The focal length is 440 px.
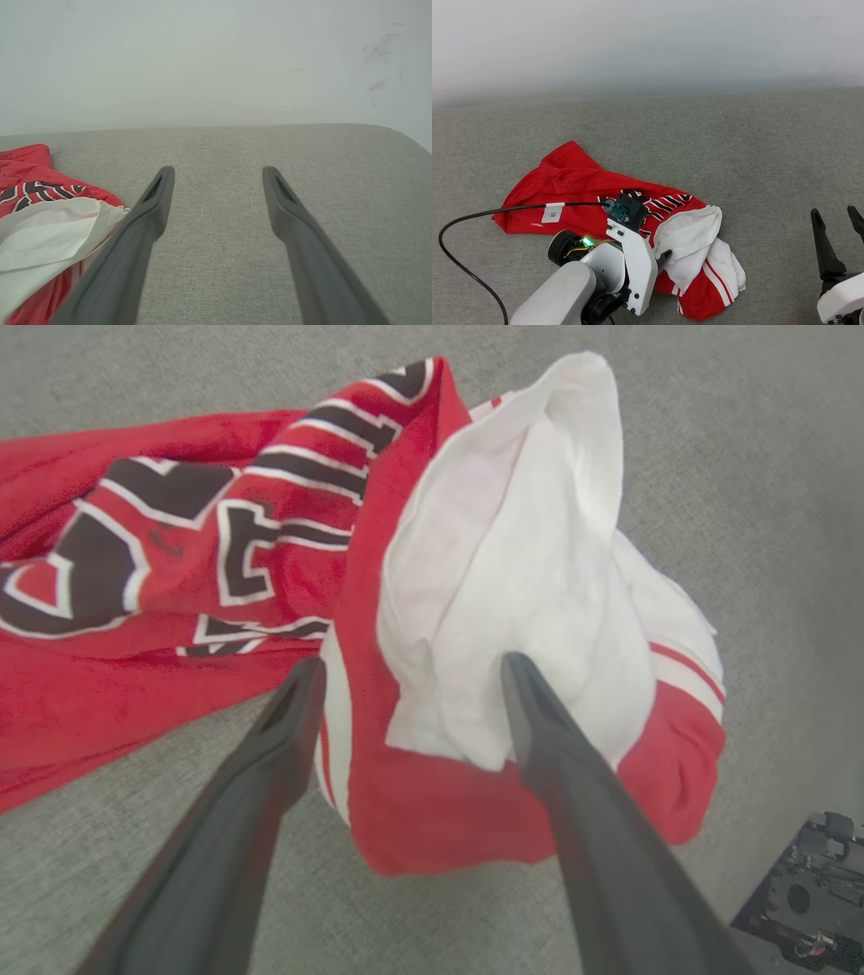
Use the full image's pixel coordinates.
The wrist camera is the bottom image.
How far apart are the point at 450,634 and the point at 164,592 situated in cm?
7.1

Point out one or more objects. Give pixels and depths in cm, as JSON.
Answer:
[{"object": "white cloth", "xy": [509, 558], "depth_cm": 11.1}]

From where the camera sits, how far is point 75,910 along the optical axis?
128 mm

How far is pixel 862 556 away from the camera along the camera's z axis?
0.23 m

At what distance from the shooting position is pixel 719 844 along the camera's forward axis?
18.0cm

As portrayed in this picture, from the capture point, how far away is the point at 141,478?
113 mm

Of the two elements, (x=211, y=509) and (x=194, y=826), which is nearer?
(x=194, y=826)

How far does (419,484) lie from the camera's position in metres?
0.11

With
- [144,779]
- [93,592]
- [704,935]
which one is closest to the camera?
[704,935]

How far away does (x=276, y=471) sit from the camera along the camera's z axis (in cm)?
11.5

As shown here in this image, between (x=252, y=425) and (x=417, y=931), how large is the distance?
0.18m

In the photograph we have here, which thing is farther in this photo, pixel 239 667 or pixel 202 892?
pixel 239 667

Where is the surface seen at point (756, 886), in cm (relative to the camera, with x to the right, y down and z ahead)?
(13.4, 9.8, 17.8)

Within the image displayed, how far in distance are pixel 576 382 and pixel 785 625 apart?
17.1cm

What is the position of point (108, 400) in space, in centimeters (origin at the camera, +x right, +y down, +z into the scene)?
(-13.7, -10.5, 17.8)

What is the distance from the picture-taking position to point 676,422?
22.6cm

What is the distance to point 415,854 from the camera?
115mm
